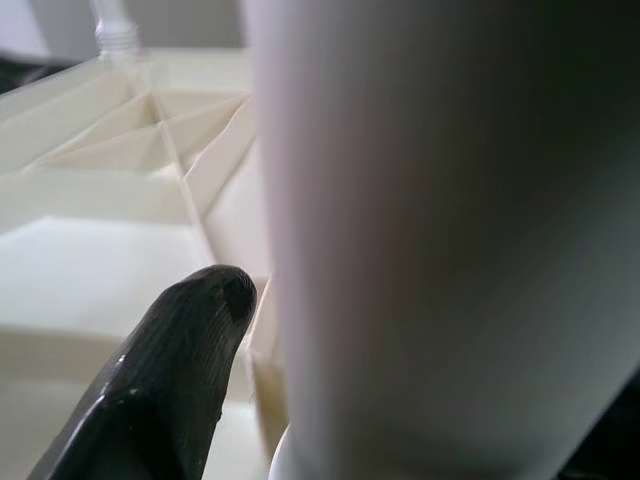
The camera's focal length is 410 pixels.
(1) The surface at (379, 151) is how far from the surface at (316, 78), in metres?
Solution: 0.015
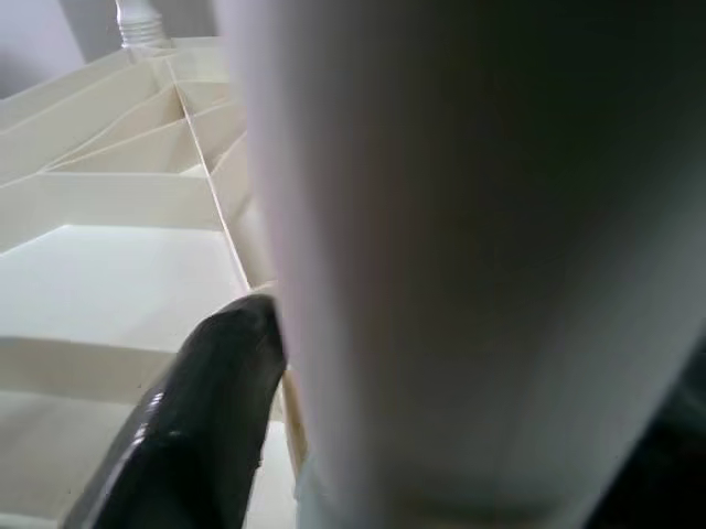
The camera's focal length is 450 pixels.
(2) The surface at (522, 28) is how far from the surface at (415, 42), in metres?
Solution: 0.010
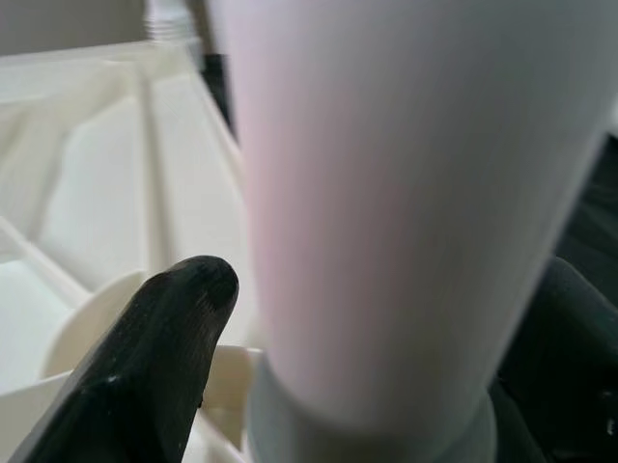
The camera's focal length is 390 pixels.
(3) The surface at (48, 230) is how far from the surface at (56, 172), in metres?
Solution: 0.080
